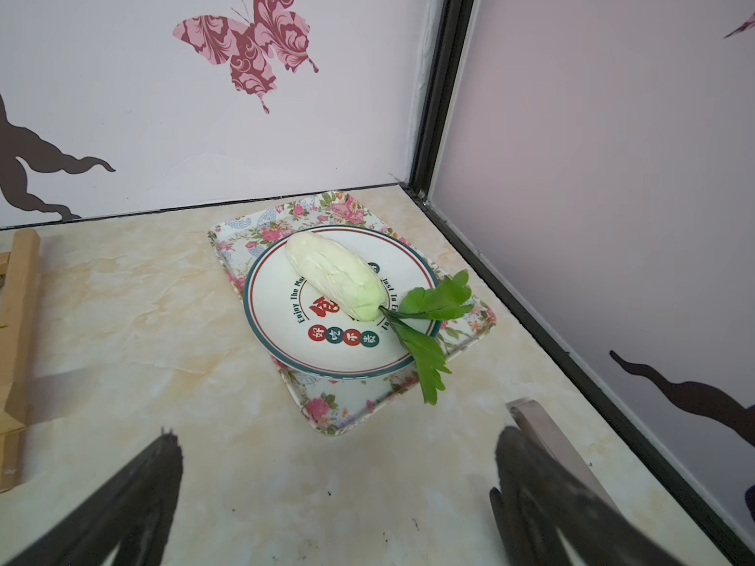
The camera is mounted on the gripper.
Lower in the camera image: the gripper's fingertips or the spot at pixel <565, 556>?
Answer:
The spot at pixel <565, 556> is lower in the camera image.
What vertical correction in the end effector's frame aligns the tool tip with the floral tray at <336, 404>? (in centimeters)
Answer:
Move the gripper 13 centimeters down.
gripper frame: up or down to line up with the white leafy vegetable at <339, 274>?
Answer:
Go down.
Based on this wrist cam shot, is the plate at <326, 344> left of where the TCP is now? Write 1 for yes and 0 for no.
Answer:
1
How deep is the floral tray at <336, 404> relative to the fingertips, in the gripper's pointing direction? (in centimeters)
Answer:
13 centimeters along the approach axis.
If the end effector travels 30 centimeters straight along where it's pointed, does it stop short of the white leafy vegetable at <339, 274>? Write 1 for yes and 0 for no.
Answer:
0
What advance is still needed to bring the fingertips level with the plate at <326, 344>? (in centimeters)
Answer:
It's 18 centimeters.
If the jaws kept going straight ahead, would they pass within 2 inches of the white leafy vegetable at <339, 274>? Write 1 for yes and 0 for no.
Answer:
0
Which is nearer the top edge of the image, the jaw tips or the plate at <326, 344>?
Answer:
The plate at <326, 344> is nearer the top of the image than the jaw tips.
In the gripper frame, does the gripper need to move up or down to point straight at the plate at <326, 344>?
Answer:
Move the gripper down.
